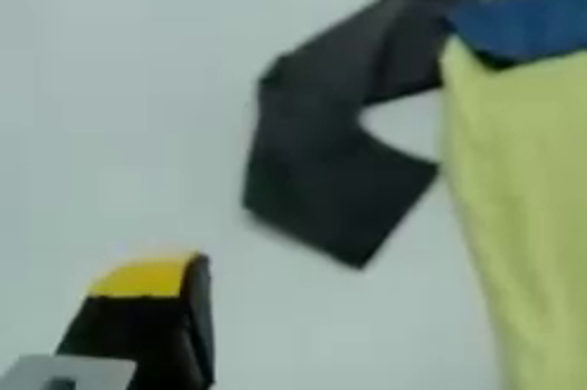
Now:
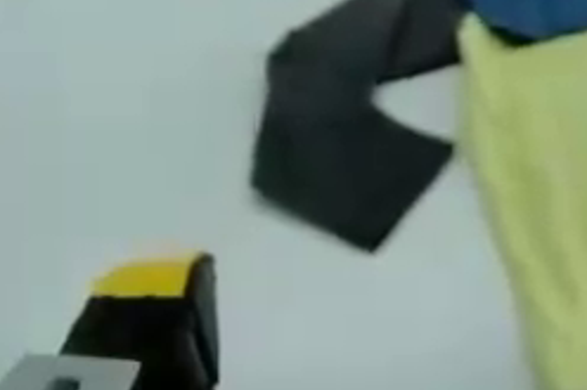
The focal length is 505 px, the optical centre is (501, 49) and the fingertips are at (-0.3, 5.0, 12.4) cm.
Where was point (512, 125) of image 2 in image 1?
[492, 148]
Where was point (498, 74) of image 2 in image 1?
[479, 98]
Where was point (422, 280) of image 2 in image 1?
[405, 297]
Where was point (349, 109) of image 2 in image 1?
[336, 131]
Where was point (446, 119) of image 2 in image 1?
[430, 141]
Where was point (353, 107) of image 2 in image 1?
[341, 129]
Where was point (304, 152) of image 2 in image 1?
[293, 173]
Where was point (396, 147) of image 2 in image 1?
[382, 168]
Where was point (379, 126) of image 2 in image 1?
[366, 147]
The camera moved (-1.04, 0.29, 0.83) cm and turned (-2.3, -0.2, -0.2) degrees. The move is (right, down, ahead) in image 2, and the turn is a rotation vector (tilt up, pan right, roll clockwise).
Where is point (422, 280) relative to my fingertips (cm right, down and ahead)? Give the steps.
Same point in image 1: (405, 297)
Lens distortion: too large to triangulate
Depth ~ 23.1 cm
Right of the camera ~ -4.0 cm
Down from the camera ~ 11.5 cm
From the fingertips = (right, down, depth) - fingertips = (-4.0, 11.5, 23.1) - (-0.3, 5.0, 12.4) = (-3.7, 6.5, 10.7) cm
Would closing now pinch that exact spot? no
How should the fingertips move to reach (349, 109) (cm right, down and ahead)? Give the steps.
Same point in image 1: (336, 131)
Lens distortion: too large to triangulate
Depth ~ 31.4 cm
Right of the camera ~ -9.9 cm
Down from the camera ~ 3.9 cm
From the fingertips = (right, down, depth) - fingertips = (-9.9, 3.9, 31.4) - (-0.3, 5.0, 12.4) = (-9.6, -1.1, 19.0) cm
Would closing now pinch that exact spot? no
